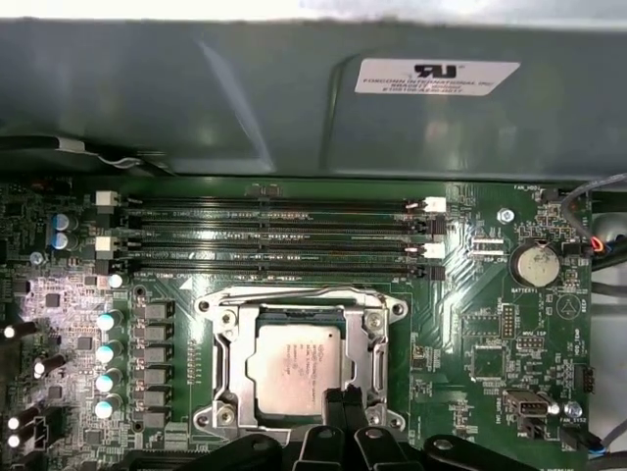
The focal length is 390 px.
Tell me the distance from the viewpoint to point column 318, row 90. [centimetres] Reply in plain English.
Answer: The depth of point column 318, row 90 is 8.7 cm.
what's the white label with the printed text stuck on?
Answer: It's on the grey metal case wall.
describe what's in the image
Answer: A wrist camera looks down into a computer case at a green motherboard with a CPU in its socket, memory slots, a coin battery, and black gripper fingers at the bottom edge.
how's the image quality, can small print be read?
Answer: A bit soft and grainy; most small print is hard to read.
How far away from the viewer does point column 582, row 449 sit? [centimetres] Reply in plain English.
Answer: The camera sees point column 582, row 449 at a depth of 17.4 cm.
